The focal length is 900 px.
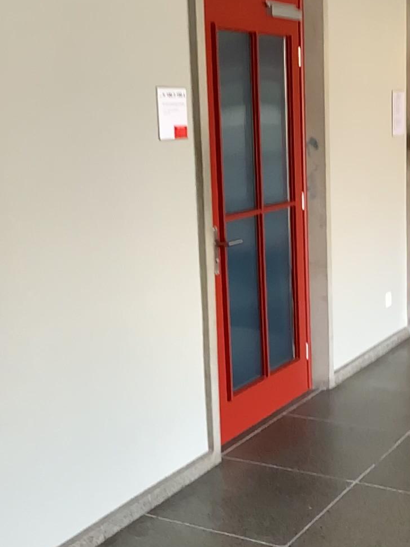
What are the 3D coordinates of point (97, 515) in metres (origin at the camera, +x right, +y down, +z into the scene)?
(-0.41, 0.93, 3.46)

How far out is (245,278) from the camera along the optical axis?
455cm

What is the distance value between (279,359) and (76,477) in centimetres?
183

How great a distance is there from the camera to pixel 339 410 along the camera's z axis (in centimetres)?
487

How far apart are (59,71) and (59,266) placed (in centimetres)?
69

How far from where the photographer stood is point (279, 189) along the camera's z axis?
487cm

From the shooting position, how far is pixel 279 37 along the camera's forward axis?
4.78 m

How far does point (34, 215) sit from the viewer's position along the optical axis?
10.2ft

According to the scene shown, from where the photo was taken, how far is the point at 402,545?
129 inches

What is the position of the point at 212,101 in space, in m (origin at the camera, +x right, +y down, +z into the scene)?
(0.03, -0.78, 4.05)

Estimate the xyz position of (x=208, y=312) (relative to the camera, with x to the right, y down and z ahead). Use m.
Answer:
(0.01, 0.18, 4.11)

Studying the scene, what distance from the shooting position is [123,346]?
3594 millimetres

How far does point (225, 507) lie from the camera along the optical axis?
3.69m

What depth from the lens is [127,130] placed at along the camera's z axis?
3.55 m
